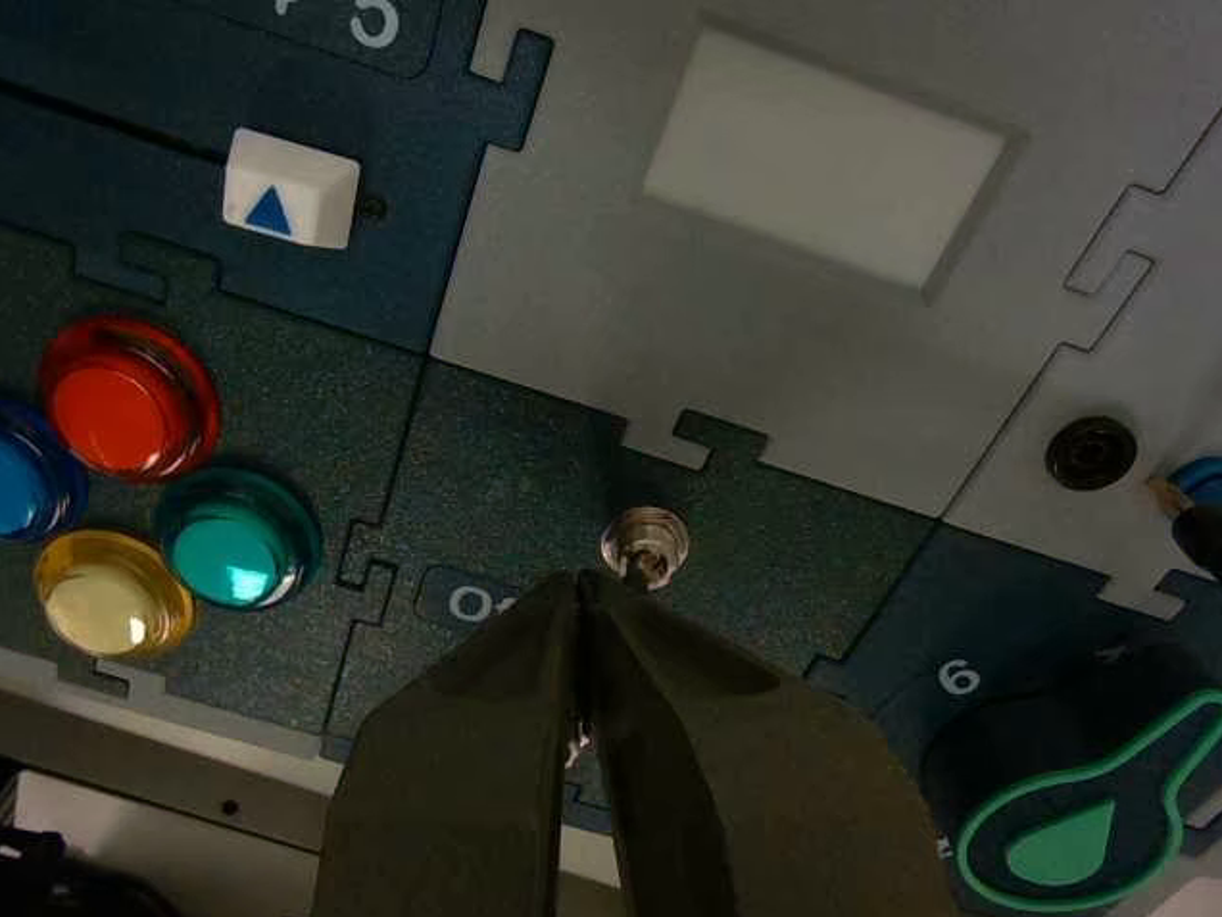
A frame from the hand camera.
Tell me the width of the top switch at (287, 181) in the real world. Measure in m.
About 0.019m.
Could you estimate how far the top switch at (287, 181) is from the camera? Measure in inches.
4.9in or so.
